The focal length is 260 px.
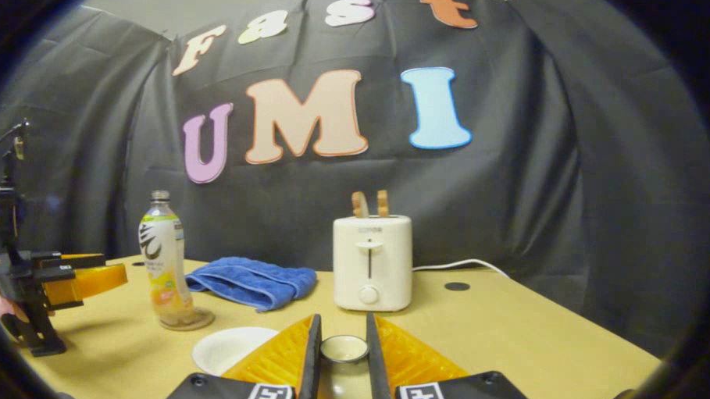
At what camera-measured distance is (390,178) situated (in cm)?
66.1

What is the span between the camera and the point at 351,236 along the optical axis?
0.38 metres

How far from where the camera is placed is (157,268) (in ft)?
0.77

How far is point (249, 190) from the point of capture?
28.25 inches

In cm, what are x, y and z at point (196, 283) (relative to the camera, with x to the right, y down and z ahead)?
(-33.0, 19.4, 41.7)

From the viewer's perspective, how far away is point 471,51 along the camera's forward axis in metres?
0.62

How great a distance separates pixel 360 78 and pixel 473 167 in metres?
0.44

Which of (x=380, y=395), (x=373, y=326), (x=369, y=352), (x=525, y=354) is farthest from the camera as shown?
(x=525, y=354)

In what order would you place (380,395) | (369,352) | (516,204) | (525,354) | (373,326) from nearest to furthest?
(380,395)
(369,352)
(373,326)
(525,354)
(516,204)

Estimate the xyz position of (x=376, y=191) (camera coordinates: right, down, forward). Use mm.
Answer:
(58, -24, 664)

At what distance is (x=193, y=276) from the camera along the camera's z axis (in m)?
0.41

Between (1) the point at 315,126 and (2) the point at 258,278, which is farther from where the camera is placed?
(1) the point at 315,126

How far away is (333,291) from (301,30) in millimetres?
999

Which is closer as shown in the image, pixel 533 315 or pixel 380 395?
pixel 380 395

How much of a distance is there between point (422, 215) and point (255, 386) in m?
0.60

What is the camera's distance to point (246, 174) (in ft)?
2.37

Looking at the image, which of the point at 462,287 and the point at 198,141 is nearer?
the point at 462,287

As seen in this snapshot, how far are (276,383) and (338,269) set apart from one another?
12.67 inches

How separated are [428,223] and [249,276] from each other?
0.44 meters

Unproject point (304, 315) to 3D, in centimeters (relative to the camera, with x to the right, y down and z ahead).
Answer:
(-7.9, 20.7, 34.9)

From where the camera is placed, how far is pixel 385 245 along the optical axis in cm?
36.3

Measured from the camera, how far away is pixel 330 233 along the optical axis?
677 mm

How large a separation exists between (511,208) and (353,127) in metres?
0.49
